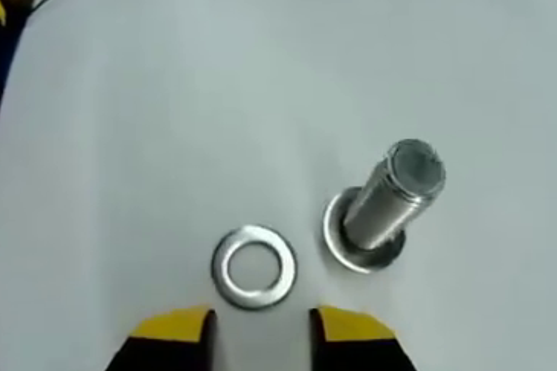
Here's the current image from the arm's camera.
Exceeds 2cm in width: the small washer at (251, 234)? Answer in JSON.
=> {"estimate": true}
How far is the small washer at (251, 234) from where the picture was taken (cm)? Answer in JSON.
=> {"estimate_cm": 13.9}
